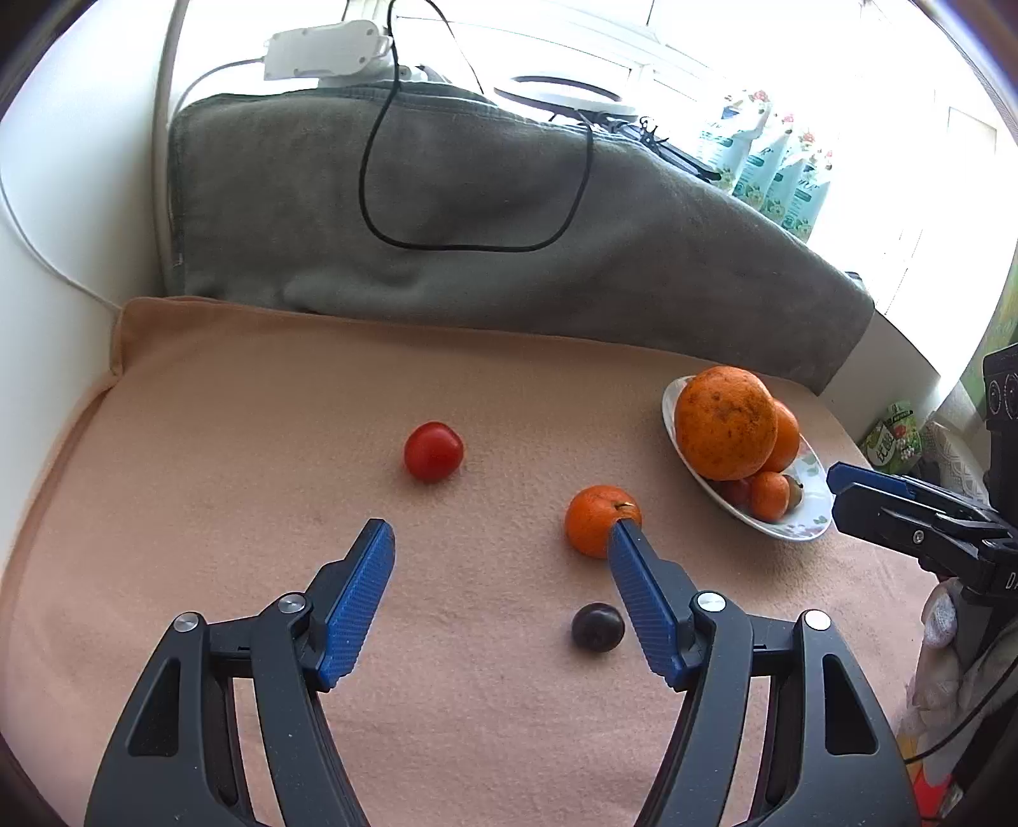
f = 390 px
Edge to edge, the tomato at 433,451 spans 3cm.
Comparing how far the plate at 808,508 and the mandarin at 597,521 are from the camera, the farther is the plate.
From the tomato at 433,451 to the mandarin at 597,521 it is 9cm.
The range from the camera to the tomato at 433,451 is 20cm.
